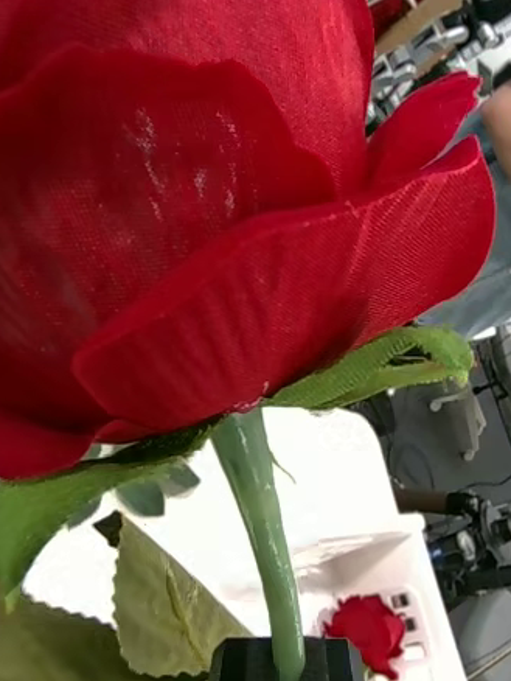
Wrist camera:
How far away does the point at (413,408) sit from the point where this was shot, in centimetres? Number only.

321.0

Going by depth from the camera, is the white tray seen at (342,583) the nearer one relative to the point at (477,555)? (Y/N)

Y

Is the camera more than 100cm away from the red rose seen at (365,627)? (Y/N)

N

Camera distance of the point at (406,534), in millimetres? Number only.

637

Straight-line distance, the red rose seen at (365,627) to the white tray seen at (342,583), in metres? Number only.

0.083

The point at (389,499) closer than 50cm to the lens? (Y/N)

N

